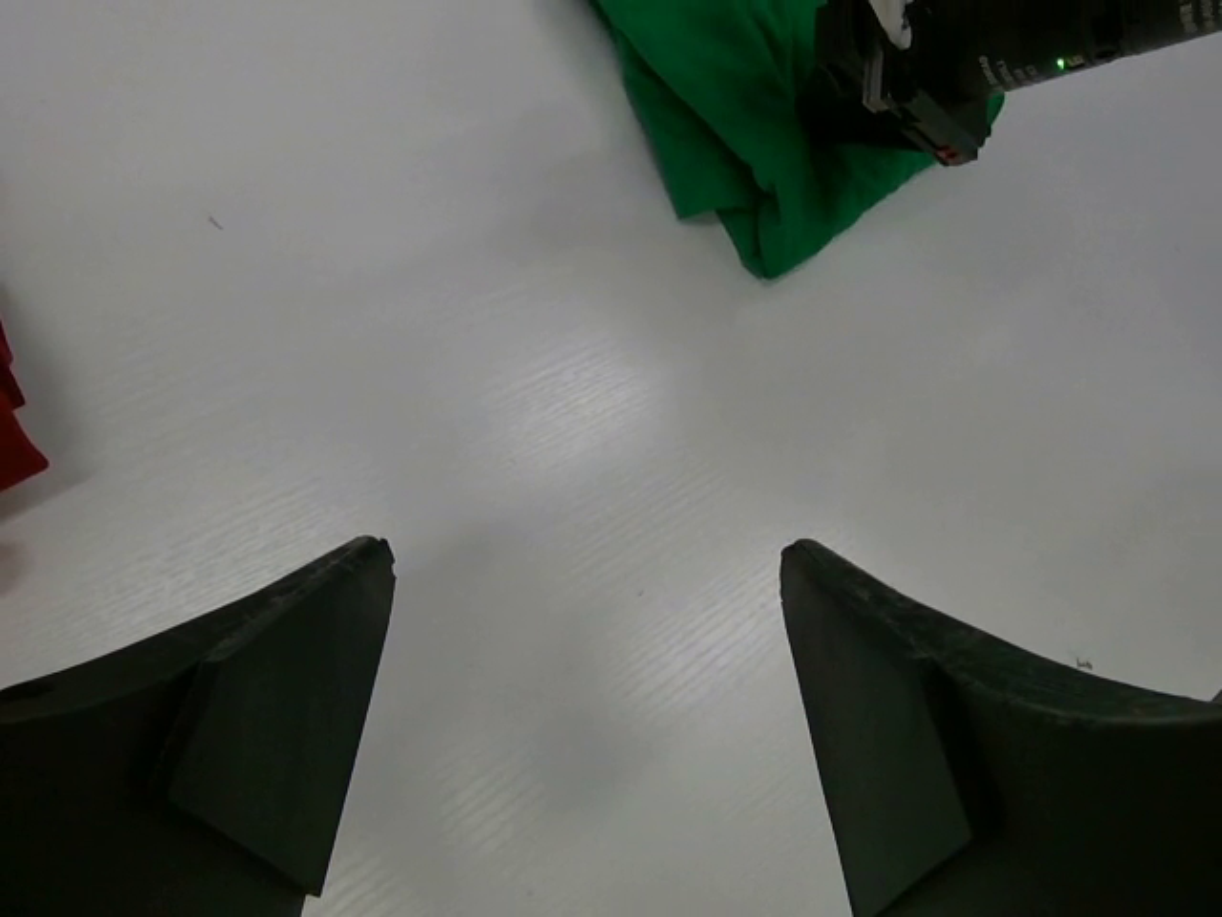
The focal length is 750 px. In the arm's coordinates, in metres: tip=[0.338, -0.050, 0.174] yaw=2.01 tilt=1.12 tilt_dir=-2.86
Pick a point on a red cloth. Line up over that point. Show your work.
Red cloth: pixel (23, 459)
Spot straight below the gripper: (475, 589)
Offset right in the picture ≈ -0.146 m
Offset up in the picture ≈ 0.035 m
Picture right, in the arm's axes = (cos(yaw), sin(yaw)) = (cos(2.01), sin(2.01)) = (-0.425, 0.905)
Picture up, in the arm's axes = (-sin(yaw), cos(yaw)) = (-0.905, -0.425)
Move = offset right × picture right + offset up × picture up = -0.146 × (-0.425, 0.905) + 0.035 × (-0.905, -0.425) = (0.030, -0.147) m
Goal = tip + move = (0.338, -0.050) + (0.030, -0.147) = (0.368, -0.197) m
Length of the move = √(0.030² + (-0.147)²) = 0.150 m
Already lined up (within 0.02 m)? 0.150 ≥ 0.02, so no
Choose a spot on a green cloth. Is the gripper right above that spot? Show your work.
Green cloth: pixel (715, 67)
Spot straight below the gripper: (475, 589)
Offset right in the picture ≈ 0.094 m
Offset up in the picture ≈ 0.234 m
Picture right, in the arm's axes = (cos(yaw), sin(yaw)) = (cos(2.01), sin(2.01)) = (-0.425, 0.905)
Picture up, in the arm's axes = (-sin(yaw), cos(yaw)) = (-0.905, -0.425)
Move = offset right × picture right + offset up × picture up = 0.094 × (-0.425, 0.905) + 0.234 × (-0.905, -0.425) = (-0.252, -0.014) m
Goal = tip + move = (0.338, -0.050) + (-0.252, -0.014) = (0.086, -0.064) m
Length of the move = √((-0.252)² + (-0.014)²) = 0.252 m
Lined up (within 0.02 m)? 0.252 ≥ 0.02, so no
